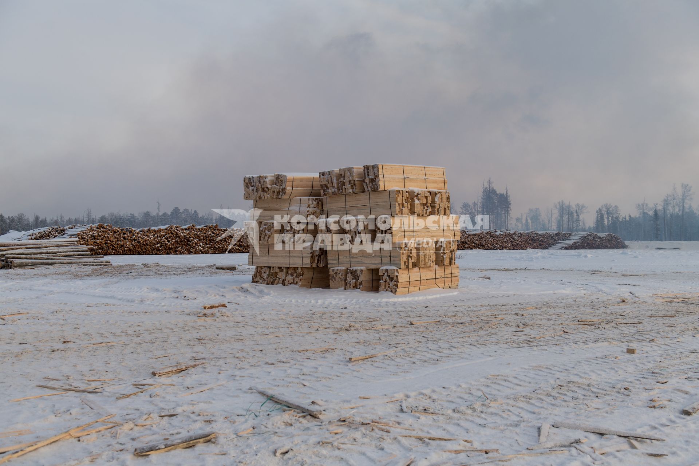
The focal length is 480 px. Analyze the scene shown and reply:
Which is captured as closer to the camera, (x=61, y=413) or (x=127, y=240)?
(x=61, y=413)

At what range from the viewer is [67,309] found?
8.70 m

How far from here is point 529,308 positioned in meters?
8.93

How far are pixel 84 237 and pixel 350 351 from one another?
80.5 ft

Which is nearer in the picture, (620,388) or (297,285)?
(620,388)

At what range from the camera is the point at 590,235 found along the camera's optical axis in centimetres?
4556

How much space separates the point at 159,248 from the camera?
27.2m

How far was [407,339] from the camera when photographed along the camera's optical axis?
6289mm

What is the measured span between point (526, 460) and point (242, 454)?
5.71 feet

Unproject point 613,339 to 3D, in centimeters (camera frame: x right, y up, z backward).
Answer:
(350, -141, -632)

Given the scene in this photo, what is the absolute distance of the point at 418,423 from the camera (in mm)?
3438

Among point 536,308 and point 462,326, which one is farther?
point 536,308

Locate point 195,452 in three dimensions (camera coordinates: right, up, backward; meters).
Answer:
(-0.97, -1.38, -2.98)

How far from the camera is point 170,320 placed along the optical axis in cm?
770

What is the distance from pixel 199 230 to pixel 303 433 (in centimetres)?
2720

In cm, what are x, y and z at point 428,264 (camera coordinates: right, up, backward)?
(179, -71, -1080)

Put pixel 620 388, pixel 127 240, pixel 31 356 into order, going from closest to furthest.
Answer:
pixel 620 388
pixel 31 356
pixel 127 240

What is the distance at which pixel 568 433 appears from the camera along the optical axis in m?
3.28

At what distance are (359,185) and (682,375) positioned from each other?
22.5 ft

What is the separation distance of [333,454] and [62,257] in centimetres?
2129

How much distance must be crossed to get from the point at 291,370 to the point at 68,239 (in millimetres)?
21926

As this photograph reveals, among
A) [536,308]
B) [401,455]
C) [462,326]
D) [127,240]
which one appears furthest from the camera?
[127,240]

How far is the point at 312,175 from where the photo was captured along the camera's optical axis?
11.6 m
